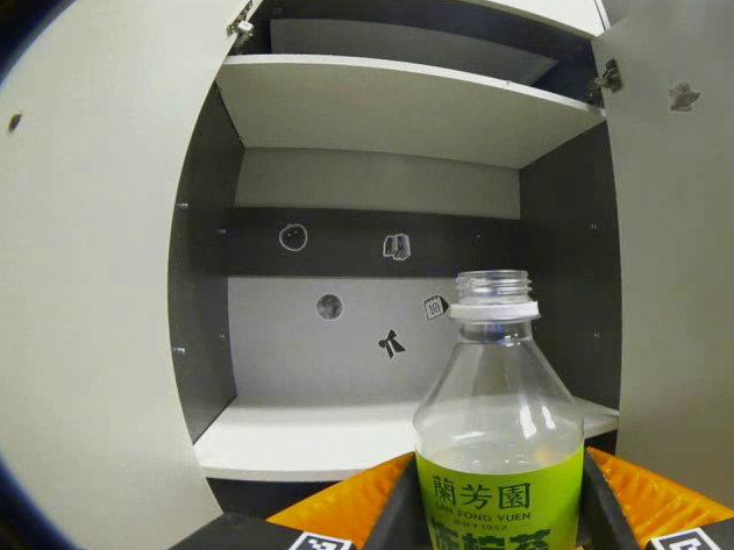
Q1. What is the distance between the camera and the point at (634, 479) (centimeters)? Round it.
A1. 8 centimeters.

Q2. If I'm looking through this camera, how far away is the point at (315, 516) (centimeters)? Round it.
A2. 10 centimeters.

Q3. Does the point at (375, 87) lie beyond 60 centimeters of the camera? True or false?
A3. False.

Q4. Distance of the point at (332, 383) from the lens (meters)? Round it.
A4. 0.58 meters.

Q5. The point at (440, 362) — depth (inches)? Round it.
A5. 24 inches.

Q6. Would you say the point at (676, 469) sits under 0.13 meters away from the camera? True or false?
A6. False.

